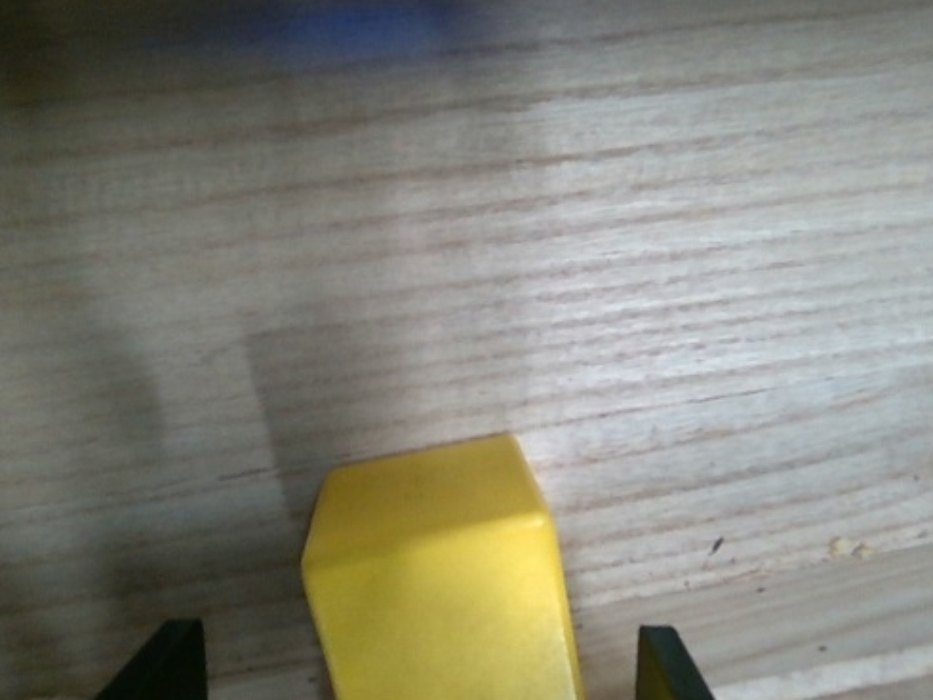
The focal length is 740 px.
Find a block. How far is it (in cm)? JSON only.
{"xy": [431, 558], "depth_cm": 13.6}
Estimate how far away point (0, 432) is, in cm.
17.1
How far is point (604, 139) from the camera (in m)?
0.17
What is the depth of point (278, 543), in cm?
18.5
